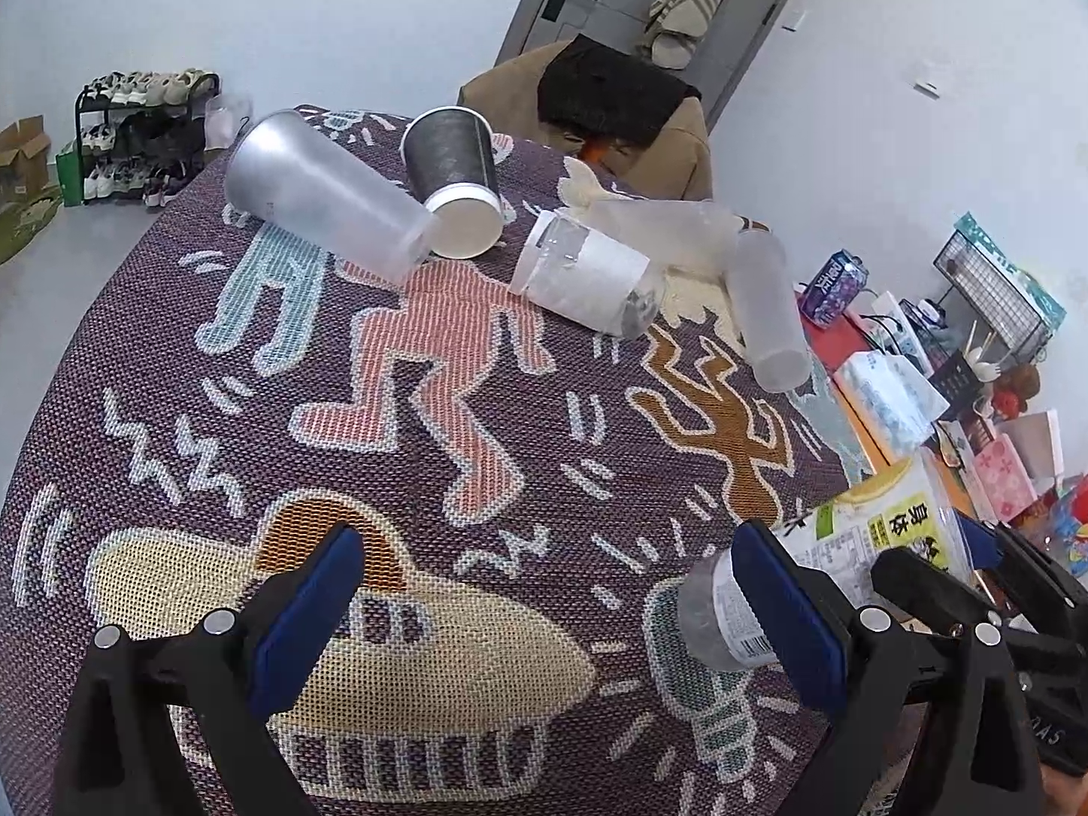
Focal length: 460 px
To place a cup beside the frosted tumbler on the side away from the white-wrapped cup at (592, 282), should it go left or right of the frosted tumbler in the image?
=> left
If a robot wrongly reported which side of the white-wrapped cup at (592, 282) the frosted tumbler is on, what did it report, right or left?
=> right
